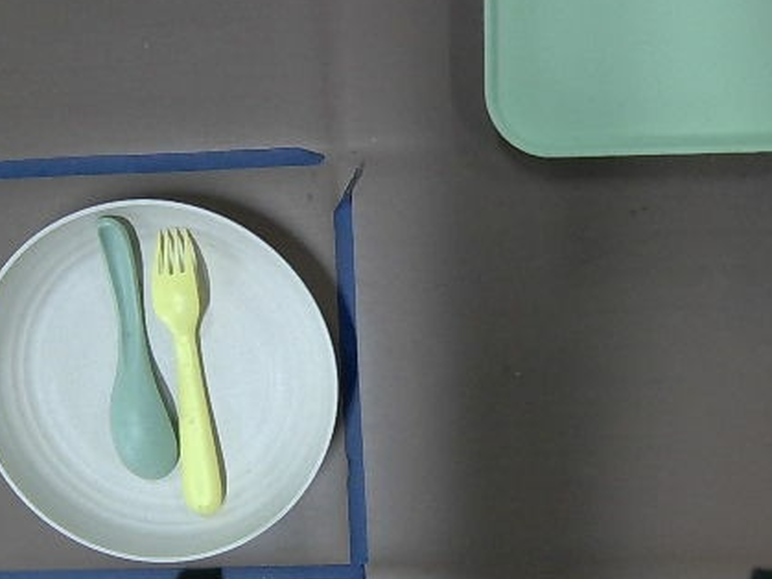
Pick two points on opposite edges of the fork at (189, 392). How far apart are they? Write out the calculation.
Actual span ≈ 16.0 cm
Opposite edges: (168, 229), (205, 512)
Apparent span = sqrt((205 - 168)^2 + (512 - 229)^2) = 285 px
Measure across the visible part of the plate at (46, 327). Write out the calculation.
Actual span ≈ 21.1 cm
Opposite edges: (154, 201), (154, 561)
Apparent span = 561 - 201 = 360 px
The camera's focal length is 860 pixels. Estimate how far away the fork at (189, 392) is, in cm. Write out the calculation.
Distance = focal length * actual span / apparent span = 860 * 16.0 / 285 = 48.3 cm
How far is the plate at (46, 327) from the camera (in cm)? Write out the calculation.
Distance = focal length * actual span / apparent span = 860 * 21.1 / 360 = 50.4 cm
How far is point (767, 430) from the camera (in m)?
0.478
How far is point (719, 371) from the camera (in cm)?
47.2
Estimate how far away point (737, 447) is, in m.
0.480
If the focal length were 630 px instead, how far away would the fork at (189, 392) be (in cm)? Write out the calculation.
Distance = focal length * actual span / apparent span = 630 * 16.0 / 285 = 35.4 cm
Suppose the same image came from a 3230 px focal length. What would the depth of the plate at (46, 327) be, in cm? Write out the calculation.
Distance = focal length * actual span / apparent span = 3230 * 21.1 / 360 = 189.3 cm
